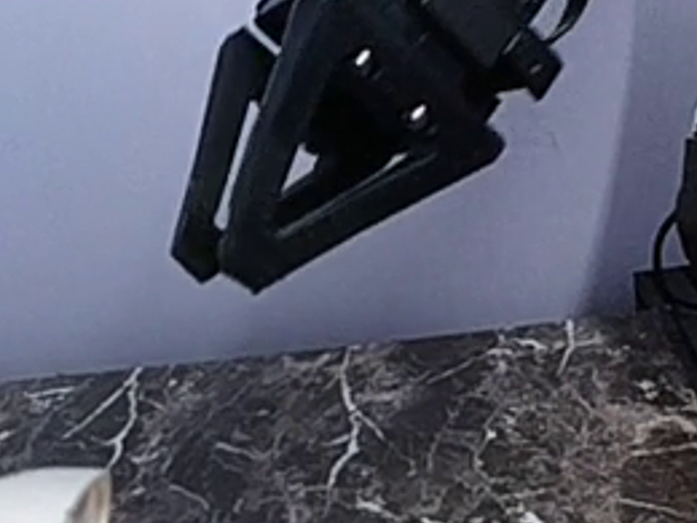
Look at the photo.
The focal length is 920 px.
Please report the distance between the lens and the point at column 390, row 451.

545 millimetres

Next: the point at column 668, row 119 or the point at column 119, row 462, which is closer to the camera?

the point at column 119, row 462

If I drew a straight line from the point at column 430, row 1 to the point at column 119, row 462, how long would it be?

433 millimetres

